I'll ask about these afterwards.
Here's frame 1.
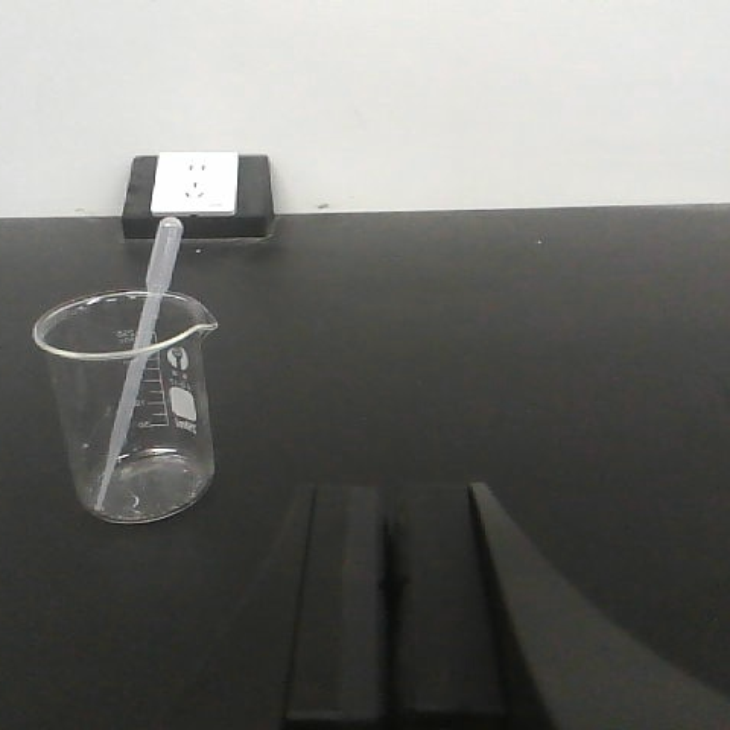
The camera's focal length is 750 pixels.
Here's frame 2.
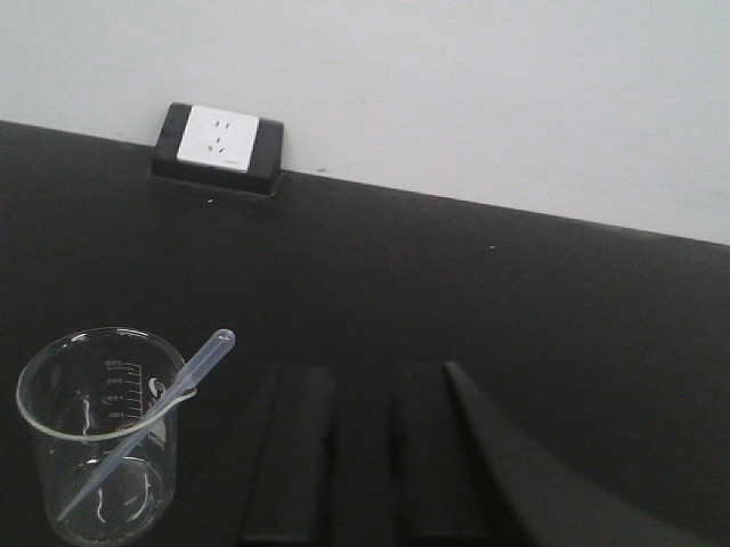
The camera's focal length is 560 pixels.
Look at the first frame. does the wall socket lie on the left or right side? left
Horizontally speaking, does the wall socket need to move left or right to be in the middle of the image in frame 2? right
